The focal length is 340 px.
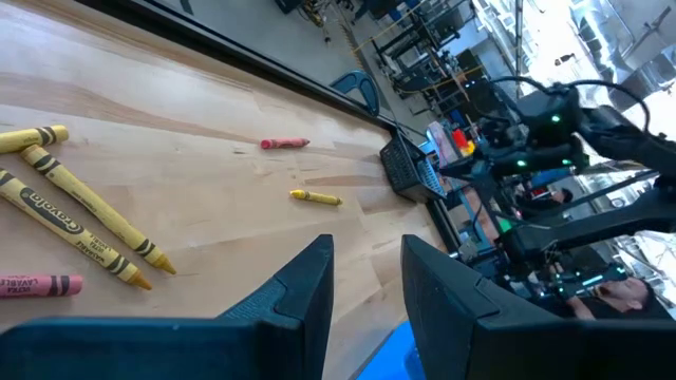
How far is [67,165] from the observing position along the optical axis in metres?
0.180

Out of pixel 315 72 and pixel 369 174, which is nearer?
pixel 369 174

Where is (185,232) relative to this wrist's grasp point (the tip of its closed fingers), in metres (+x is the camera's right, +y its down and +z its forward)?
(-0.110, 0.007, 0.111)

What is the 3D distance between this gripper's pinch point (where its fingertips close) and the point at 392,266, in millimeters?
367

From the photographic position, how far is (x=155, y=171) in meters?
0.223

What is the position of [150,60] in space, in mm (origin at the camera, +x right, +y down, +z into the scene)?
(-148, -104, 265)

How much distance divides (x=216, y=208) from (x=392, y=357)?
7.07 inches

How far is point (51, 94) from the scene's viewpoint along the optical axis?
189 millimetres

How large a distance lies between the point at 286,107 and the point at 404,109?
483.0 cm

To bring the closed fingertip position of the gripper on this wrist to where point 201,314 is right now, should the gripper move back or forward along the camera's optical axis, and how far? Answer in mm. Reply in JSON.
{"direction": "forward", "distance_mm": 94}

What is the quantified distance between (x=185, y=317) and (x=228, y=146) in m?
0.152

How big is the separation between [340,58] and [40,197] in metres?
4.602

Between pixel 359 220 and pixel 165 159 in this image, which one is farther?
pixel 359 220

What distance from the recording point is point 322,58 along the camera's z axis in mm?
3815

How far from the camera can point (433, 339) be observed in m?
0.078

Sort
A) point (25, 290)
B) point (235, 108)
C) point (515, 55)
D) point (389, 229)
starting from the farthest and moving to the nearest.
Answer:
point (515, 55), point (389, 229), point (235, 108), point (25, 290)

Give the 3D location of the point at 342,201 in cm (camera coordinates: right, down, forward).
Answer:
(0.3, 1.0, 43.2)

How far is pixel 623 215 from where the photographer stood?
616 mm

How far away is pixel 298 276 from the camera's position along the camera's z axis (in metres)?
0.075

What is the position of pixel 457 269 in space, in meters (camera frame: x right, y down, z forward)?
(0.027, 0.018, 0.079)

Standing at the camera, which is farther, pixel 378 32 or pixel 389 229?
pixel 378 32

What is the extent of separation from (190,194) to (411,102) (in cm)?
501.2

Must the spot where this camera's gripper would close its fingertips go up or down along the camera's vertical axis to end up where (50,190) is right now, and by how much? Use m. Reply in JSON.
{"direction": "up", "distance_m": 0.020}

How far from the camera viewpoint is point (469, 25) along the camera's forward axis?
440.7cm

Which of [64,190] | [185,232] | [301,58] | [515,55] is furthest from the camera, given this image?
[515,55]

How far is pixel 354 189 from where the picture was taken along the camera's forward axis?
478 mm

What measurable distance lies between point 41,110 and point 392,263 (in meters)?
0.393
